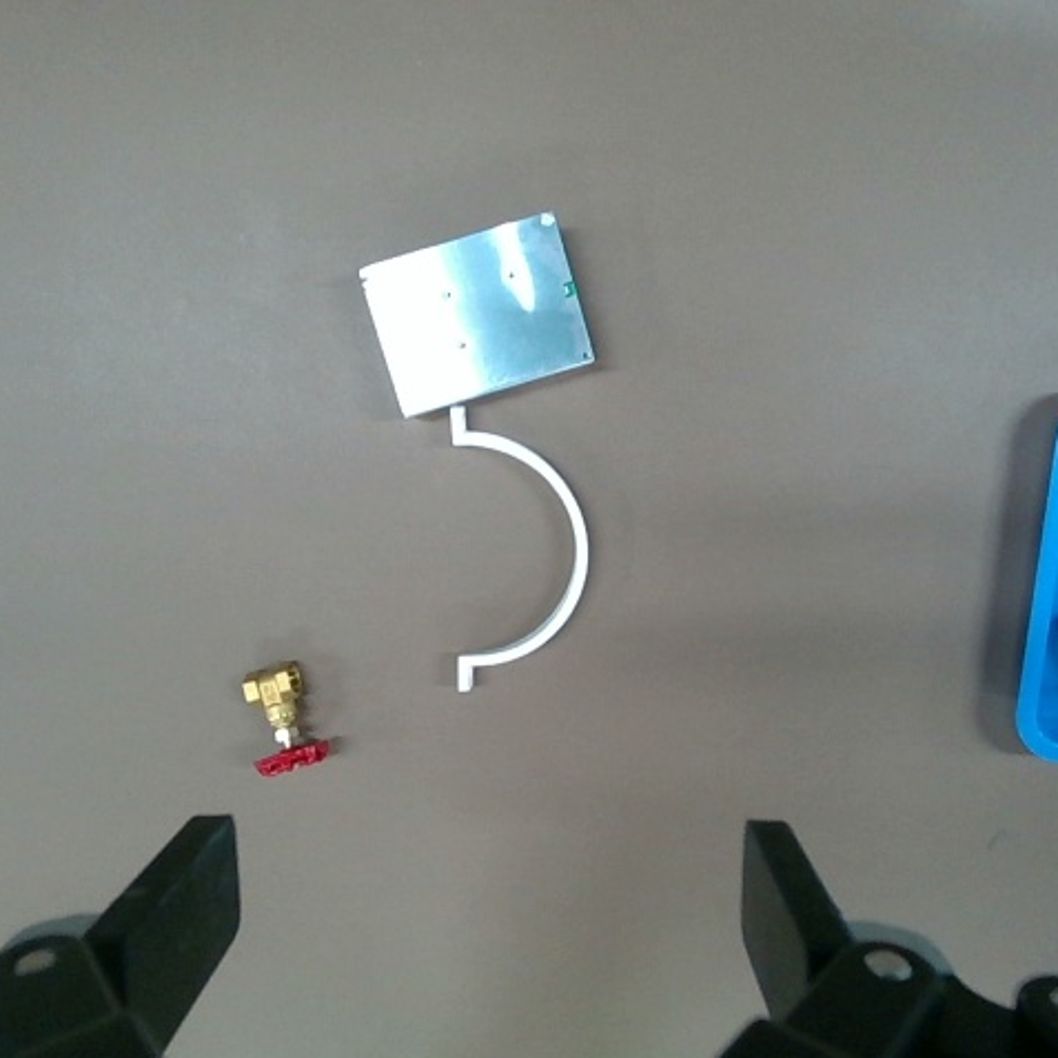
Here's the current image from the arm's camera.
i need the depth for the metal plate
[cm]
55.2 cm

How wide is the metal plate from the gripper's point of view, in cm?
12.8 cm

